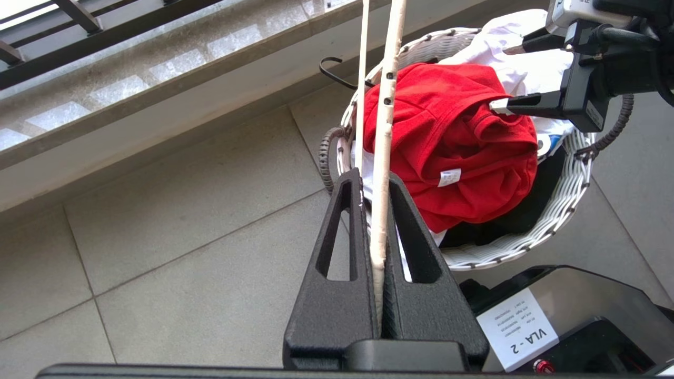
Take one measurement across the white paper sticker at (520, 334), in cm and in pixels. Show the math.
True span ≈ 9.8 cm
Edges: (501, 302), (534, 357)
Apparent span = √((534 - 501)² + (357 - 302)²) = 64 px
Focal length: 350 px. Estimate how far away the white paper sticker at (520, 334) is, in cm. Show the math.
Depth = focal length · true span / apparent span = 350 · 9.8 / 64 = 53.6 cm
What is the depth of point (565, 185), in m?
0.519
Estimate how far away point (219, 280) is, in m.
0.813
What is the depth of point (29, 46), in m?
0.517
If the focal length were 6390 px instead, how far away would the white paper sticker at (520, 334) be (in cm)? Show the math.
Depth = focal length · true span / apparent span = 6390 · 9.8 / 64 = 978.5 cm
